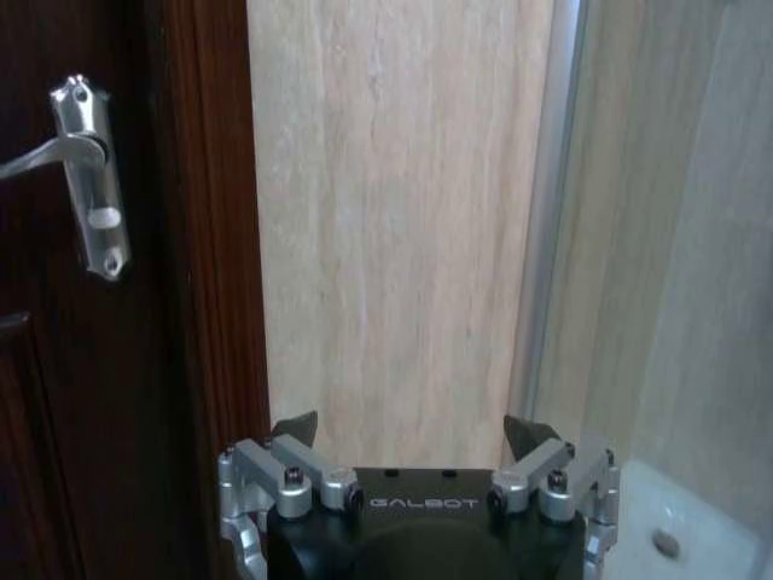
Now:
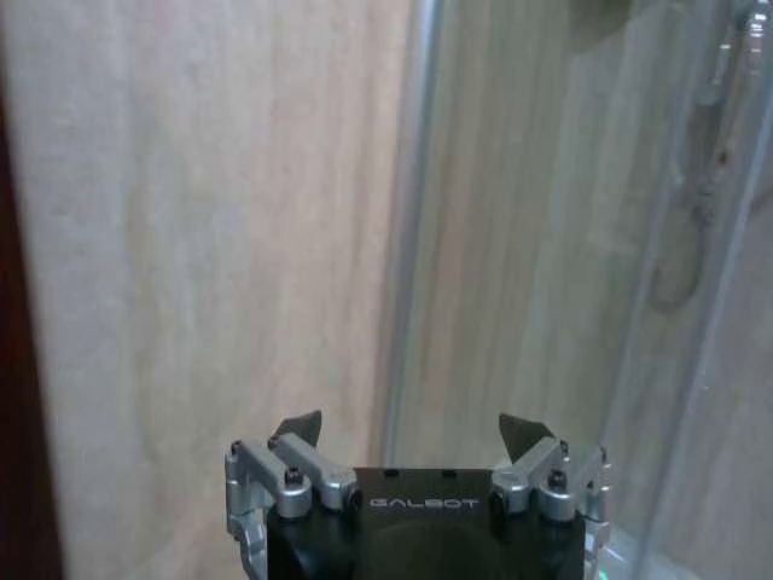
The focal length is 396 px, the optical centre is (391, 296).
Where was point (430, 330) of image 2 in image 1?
[574, 320]
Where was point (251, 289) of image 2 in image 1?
[411, 282]
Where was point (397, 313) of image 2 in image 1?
[537, 303]
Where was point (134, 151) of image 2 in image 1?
[328, 162]
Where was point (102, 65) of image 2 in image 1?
[308, 89]
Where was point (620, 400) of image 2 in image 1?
out of view
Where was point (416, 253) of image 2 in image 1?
[558, 241]
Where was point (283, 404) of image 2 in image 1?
[432, 391]
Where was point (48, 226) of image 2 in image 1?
[269, 234]
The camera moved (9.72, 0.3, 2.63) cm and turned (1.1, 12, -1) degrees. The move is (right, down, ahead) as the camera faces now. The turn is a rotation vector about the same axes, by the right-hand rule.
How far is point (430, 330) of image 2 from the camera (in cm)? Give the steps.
In image 1: (574, 320)
Lens distortion: small, but non-square pixels can throw off triangulation
Depth by eye ~ 70.2 cm
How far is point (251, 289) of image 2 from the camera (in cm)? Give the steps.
In image 1: (411, 282)
Lens distortion: small
Without the rotation = (411, 282) rotated by (-1.1, -12, 1) degrees = (328, 289)
Shift in x = 328 - 251 = 77 px
Pixels from centre = 328 - 391 = -63 px
Depth = (focal length * move right - pixels from centre * move ahead) / shift = (396 * 9.72 - (-63) * 2.63) / 77 = (3849.12 - (-165.69)) / 77 = 4014.81 / 77 = 52.1 cm
